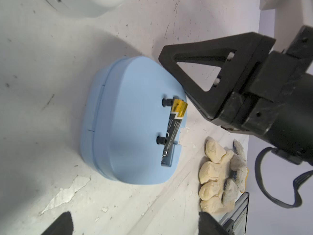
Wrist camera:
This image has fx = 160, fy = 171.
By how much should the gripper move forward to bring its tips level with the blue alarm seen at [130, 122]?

0.038 metres.

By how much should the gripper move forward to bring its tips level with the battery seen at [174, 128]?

0.064 metres.

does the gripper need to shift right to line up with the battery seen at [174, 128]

Yes.

